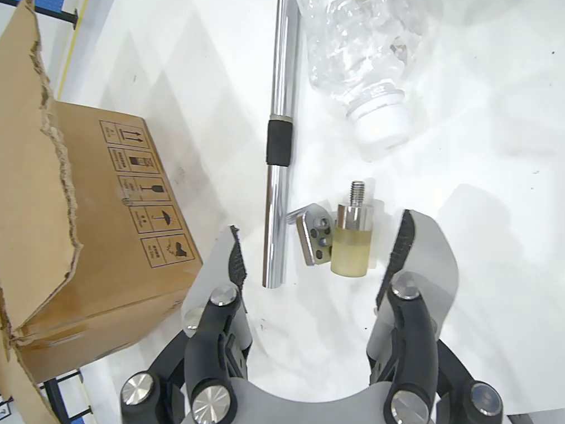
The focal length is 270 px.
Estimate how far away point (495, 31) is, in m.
0.13
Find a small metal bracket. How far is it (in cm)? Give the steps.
Position in the image: (312, 237)
Endpoints: (309, 205), (325, 263)
Apparent size = √((325 − 309)² + (263 − 205)²) = 60 px
True size ≈ 4.3 cm
Depth = focal length × true size / apparent size = 270 × 4.3 / 60 = 19.4 cm
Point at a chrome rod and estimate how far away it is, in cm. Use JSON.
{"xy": [280, 134], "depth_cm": 19.8}
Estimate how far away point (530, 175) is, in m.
0.13
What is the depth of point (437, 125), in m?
0.15
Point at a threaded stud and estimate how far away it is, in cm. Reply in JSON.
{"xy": [353, 234], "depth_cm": 16.8}
